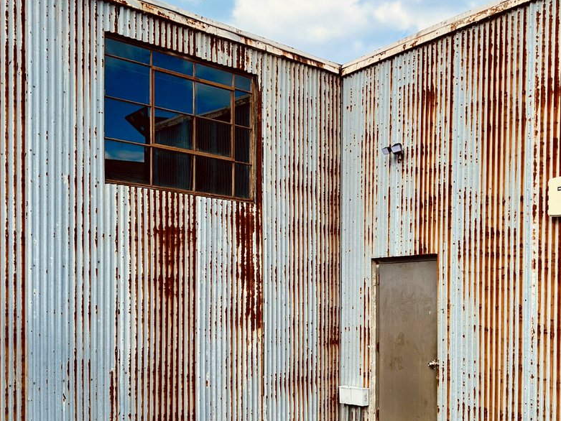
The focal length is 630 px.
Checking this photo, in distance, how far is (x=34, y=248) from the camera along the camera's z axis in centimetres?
662

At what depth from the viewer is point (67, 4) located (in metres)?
7.00

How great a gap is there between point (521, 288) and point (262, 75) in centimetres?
438

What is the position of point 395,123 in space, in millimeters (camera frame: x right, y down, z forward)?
(1623, -1229, 8790)

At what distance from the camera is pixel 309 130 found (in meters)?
9.17

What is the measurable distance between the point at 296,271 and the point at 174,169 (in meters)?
2.30

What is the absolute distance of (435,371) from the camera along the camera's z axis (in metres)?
7.94

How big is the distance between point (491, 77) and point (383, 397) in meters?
4.53

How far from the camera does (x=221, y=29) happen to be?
820 centimetres

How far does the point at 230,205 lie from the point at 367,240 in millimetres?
2150

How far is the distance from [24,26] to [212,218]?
294 cm

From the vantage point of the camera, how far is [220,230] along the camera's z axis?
26.4 feet

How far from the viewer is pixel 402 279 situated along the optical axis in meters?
8.55

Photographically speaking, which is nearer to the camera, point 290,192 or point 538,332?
point 538,332

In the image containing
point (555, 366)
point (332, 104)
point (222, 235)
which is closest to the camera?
point (555, 366)

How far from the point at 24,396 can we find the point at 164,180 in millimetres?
2793

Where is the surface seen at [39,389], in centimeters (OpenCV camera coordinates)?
(-243, 182, 651)

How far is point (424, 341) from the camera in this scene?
26.7 feet

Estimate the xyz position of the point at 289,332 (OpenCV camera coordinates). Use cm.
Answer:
(13, 169, 865)

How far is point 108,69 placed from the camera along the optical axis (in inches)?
288

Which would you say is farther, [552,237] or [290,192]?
[290,192]

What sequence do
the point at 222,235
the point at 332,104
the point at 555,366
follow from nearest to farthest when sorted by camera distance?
1. the point at 555,366
2. the point at 222,235
3. the point at 332,104

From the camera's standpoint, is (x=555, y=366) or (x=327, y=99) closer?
(x=555, y=366)
